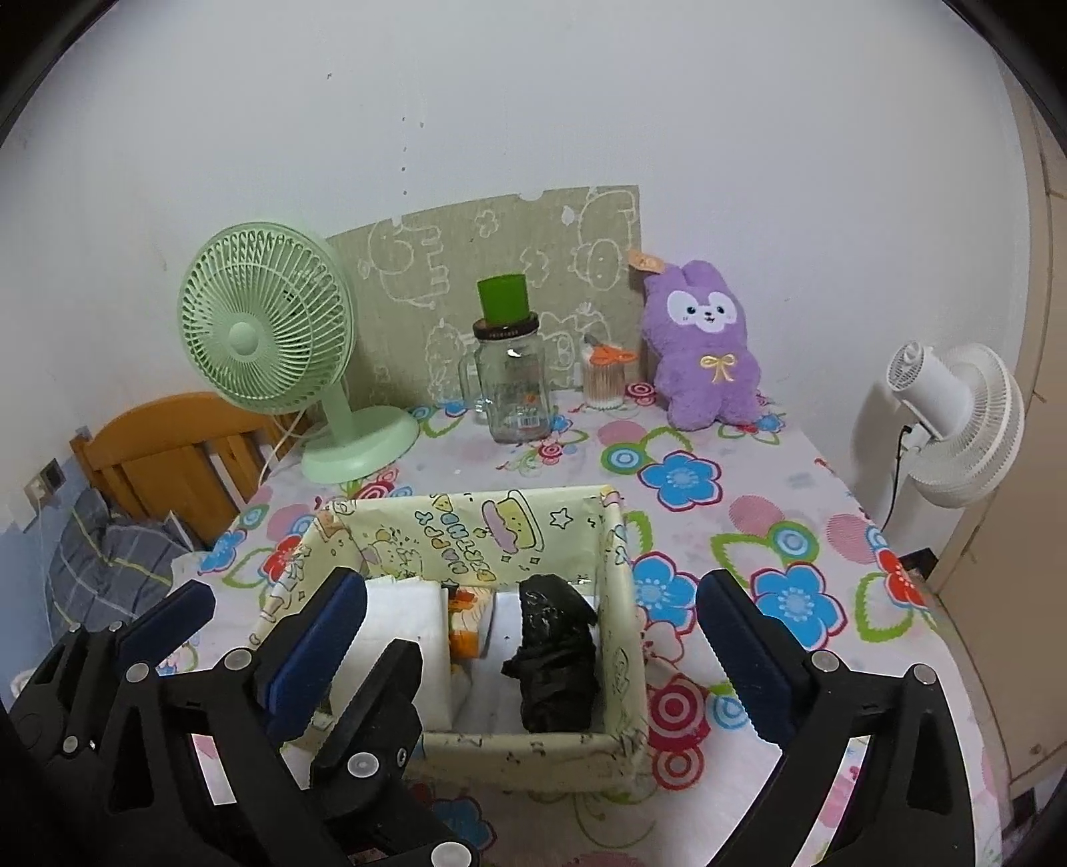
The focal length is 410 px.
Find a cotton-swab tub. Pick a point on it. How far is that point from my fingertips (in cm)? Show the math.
Where the fingertips would meet: at (534, 570), depth ≈ 12.9 cm
Cotton-swab tub: at (604, 384), depth ≈ 50.1 cm
Forward = object depth - fingertip depth = 50.1 - 12.9 = 37.2 cm
Right of the fingertips ≈ 9.1 cm
Down from the fingertips ≈ -12.7 cm
Distance = sqrt(forward^2 + right^2 + down^2) = sqrt(37.2^2 + 9.1^2 + (-12.7)^2) = 40.3 cm
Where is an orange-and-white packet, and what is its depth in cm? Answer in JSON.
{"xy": [467, 627], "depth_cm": 22.6}
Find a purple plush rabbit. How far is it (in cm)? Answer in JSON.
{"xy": [704, 347], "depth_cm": 42.5}
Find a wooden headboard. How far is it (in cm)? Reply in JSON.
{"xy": [181, 454], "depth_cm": 63.1}
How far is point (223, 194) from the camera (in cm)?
40.3
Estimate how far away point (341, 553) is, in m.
0.254
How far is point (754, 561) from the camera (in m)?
0.282
